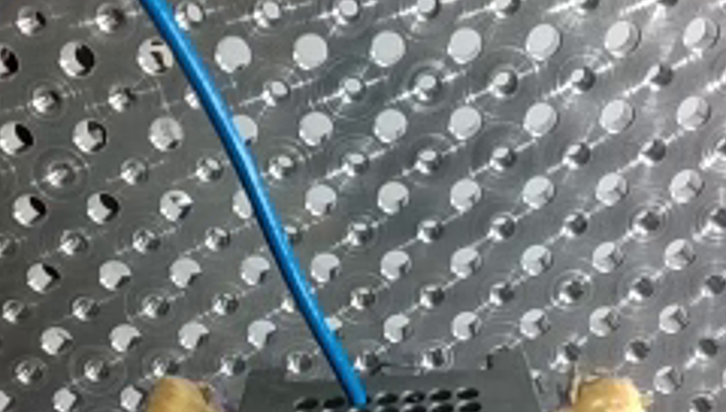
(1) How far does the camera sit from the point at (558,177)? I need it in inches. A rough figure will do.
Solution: About 10in
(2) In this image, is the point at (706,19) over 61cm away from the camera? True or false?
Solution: False
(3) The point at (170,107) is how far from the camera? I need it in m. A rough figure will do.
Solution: About 0.25m
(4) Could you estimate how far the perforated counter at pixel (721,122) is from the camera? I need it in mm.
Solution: About 261mm
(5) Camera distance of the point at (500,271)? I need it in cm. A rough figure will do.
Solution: About 27cm
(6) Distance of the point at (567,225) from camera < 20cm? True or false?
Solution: False
